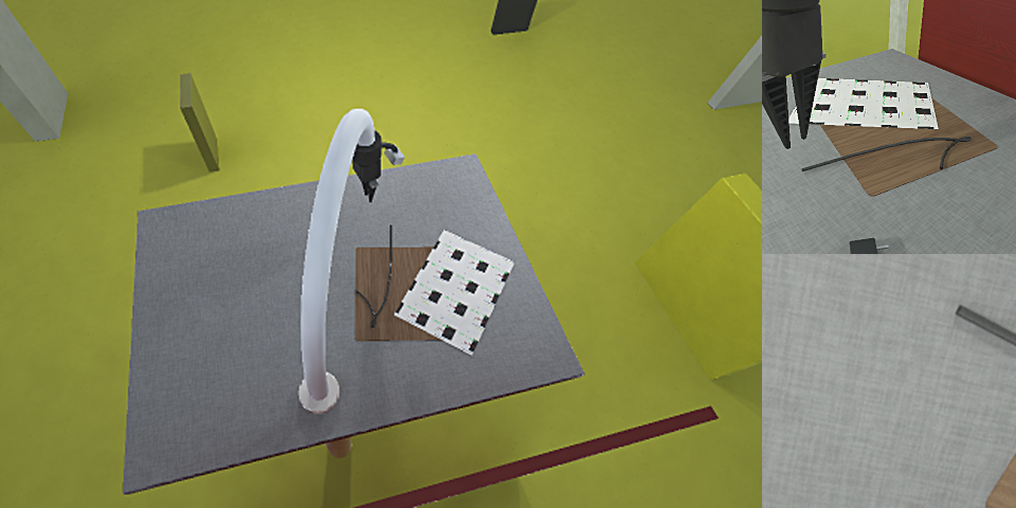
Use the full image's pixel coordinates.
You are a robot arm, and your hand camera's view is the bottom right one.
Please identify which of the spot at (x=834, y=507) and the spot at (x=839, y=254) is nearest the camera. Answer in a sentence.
Of the spot at (x=834, y=507) and the spot at (x=839, y=254), the shallower in depth is the spot at (x=839, y=254).
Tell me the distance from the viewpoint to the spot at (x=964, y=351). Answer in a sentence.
Along the camera's viewing axis, the spot at (x=964, y=351) is 21.6 cm out.
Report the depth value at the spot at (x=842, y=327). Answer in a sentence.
From the look of it, the spot at (x=842, y=327) is 20.8 cm from the camera.
